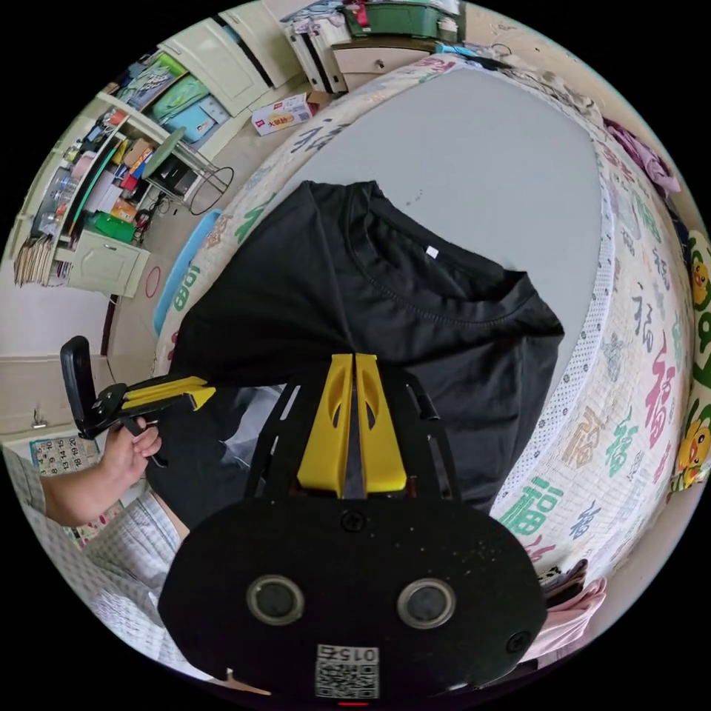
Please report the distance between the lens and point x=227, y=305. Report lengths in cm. Somewhere near 22.3 centimeters.
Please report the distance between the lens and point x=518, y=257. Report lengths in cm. Somewhere near 16.9 centimeters.
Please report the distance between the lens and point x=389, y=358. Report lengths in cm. Somewhere near 19.3 centimeters.
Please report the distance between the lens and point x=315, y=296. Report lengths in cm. Somewhere near 20.3 centimeters.
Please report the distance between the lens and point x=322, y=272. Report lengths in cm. Somewhere near 20.1 centimeters.
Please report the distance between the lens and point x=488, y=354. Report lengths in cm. Somewhere near 17.5 centimeters.
